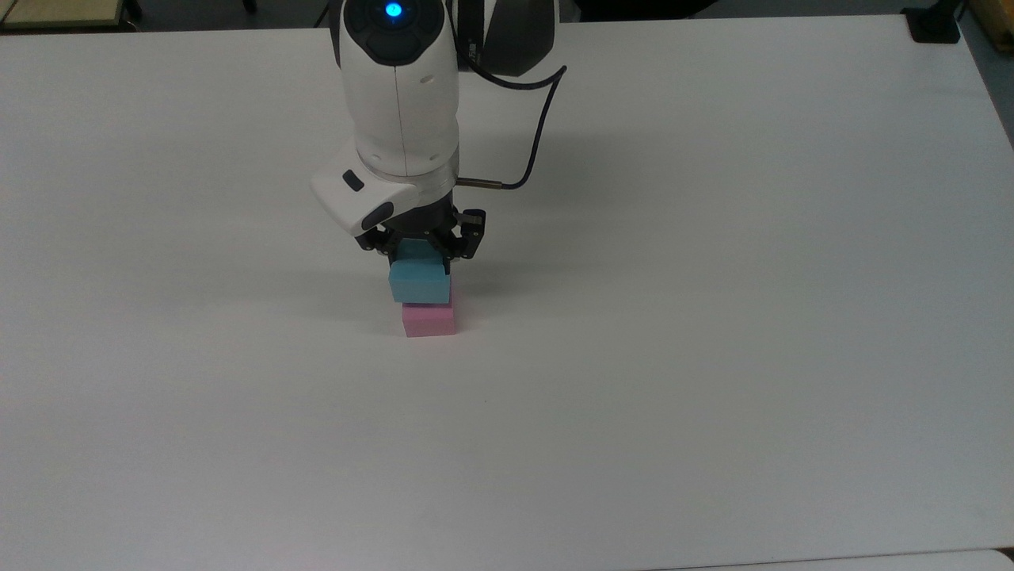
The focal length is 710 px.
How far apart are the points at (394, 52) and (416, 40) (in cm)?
1.7
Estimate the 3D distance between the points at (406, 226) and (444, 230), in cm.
6.0
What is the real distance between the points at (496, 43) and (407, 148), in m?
0.111
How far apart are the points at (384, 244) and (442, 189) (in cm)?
14.5
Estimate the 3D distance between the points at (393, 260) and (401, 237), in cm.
7.0
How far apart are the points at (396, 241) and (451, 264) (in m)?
0.081
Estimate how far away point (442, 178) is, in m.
0.592
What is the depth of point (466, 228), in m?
0.711
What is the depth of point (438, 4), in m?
0.482
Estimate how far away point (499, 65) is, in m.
0.583
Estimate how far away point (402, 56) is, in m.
0.470
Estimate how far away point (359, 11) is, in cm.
47.4
